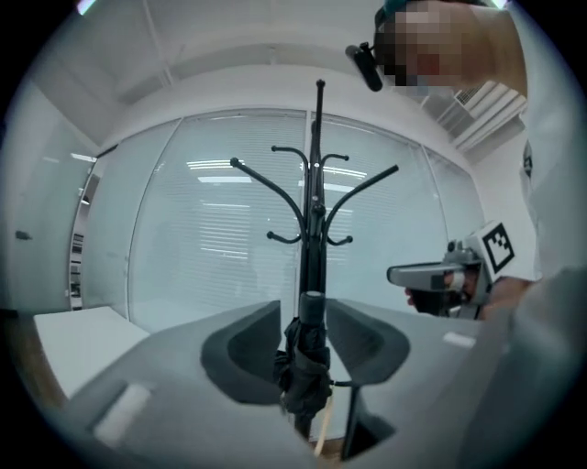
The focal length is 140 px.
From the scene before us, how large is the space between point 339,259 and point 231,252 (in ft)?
1.969

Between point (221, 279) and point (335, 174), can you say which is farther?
point (335, 174)

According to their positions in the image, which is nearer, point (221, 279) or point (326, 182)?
point (221, 279)

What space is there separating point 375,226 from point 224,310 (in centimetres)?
101.8

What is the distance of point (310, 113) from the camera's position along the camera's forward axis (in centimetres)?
98.4

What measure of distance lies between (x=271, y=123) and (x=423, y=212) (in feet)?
4.680

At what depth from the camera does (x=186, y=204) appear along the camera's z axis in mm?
746

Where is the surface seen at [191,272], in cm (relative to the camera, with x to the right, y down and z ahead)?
(-60.5, 22.5, 66.7)

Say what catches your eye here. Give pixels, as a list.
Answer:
- black folded umbrella [307,366]
- black coat rack [315,229]

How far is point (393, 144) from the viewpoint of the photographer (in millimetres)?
1038

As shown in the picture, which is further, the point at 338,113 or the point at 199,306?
the point at 338,113

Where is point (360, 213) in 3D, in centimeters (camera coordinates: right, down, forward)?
(40.8, -12.5, 82.8)

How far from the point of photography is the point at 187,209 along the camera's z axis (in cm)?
74.0

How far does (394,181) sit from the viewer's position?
92.2 cm

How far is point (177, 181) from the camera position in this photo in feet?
2.544

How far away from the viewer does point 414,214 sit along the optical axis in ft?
2.843

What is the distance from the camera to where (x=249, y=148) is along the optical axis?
865 mm

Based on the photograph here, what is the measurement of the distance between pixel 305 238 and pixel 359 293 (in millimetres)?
654
